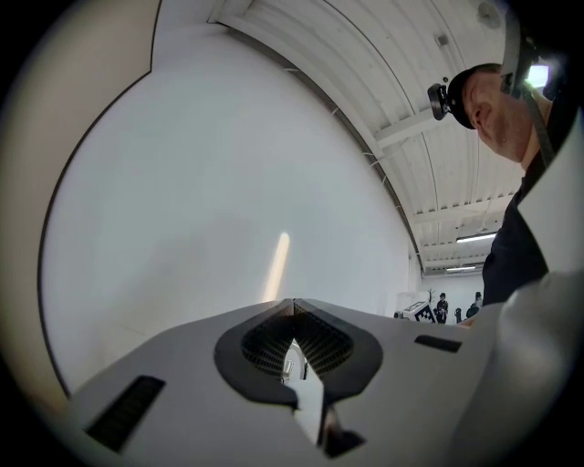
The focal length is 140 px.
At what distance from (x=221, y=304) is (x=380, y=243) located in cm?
140.9

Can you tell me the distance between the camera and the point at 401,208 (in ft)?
6.789

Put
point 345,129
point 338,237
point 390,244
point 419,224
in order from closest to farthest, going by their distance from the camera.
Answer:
point 338,237 < point 345,129 < point 390,244 < point 419,224

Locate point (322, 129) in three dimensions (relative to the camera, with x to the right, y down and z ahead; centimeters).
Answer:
(23.3, -81.8, 92.3)

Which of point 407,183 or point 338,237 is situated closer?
point 338,237

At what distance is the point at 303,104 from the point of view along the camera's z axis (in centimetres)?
83.5

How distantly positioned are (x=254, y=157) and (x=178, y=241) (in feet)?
1.378

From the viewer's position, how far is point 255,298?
0.436 meters

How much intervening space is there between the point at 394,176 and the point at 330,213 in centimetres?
150.8

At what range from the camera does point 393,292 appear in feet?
4.715

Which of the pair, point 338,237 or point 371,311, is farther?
point 371,311

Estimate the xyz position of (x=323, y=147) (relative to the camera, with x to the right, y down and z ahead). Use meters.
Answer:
(0.215, -0.603, 0.868)

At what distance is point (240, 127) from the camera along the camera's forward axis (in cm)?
49.2

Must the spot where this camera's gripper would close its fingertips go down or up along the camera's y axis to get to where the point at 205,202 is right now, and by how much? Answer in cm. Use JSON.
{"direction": "up", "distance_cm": 14.8}

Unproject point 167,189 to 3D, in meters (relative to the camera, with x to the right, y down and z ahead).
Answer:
(-0.370, -0.130, 0.316)

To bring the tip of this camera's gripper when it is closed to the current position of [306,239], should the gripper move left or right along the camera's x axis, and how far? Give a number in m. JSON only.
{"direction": "right", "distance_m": 0.053}

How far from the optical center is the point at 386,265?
1.313 metres

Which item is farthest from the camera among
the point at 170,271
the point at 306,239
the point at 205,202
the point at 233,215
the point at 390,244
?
the point at 390,244

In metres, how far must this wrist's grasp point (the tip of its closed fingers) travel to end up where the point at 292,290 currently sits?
0.461

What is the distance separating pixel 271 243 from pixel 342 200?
0.619 m

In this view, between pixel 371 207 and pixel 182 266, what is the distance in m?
1.462

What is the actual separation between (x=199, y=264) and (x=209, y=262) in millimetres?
30

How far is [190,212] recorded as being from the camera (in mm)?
354

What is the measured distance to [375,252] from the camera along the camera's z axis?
1137 mm

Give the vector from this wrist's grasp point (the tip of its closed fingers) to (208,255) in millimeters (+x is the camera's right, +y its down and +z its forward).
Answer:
(-259, 15, 262)

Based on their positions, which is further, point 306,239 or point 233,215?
point 306,239

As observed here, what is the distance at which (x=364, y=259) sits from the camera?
97.0 cm
